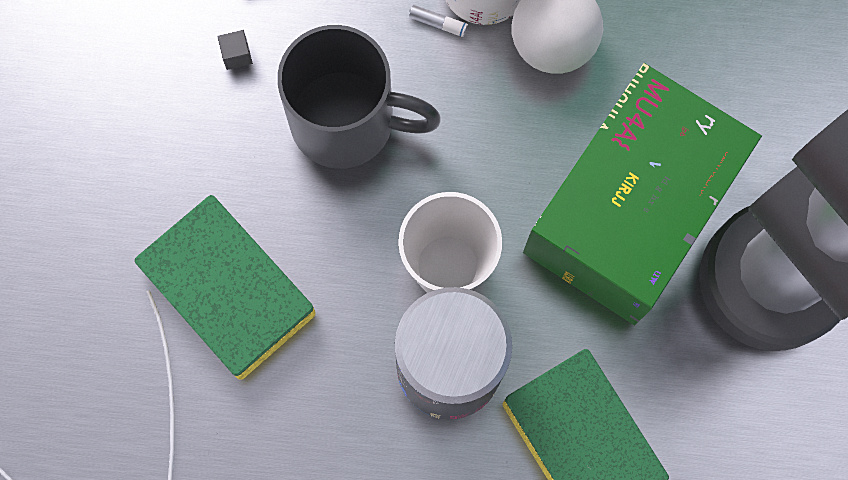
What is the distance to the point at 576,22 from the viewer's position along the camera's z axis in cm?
89.0

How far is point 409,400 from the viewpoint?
0.883 meters

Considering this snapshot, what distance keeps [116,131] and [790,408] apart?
52.9 centimetres

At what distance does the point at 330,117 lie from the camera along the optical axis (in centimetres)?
93.5

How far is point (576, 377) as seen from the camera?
86.1 cm

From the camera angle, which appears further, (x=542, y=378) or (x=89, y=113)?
(x=89, y=113)

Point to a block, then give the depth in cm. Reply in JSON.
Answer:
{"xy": [234, 49], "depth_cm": 93.0}

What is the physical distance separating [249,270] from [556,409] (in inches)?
9.21

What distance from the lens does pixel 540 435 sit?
2.793 ft

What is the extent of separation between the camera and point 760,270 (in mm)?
834

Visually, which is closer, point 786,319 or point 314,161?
point 786,319

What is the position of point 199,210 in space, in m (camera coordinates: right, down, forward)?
(-0.159, -0.021, 0.895)

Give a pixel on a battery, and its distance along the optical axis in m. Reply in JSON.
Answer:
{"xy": [438, 20], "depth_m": 0.947}

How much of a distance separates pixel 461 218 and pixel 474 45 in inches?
6.02

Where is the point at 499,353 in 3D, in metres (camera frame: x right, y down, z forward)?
(0.047, 0.071, 0.788)

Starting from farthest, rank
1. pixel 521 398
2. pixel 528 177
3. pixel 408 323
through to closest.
pixel 528 177 > pixel 521 398 > pixel 408 323

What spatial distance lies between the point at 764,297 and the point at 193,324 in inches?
15.44

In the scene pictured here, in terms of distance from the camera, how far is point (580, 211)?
85.2 centimetres

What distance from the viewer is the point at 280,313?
0.878m
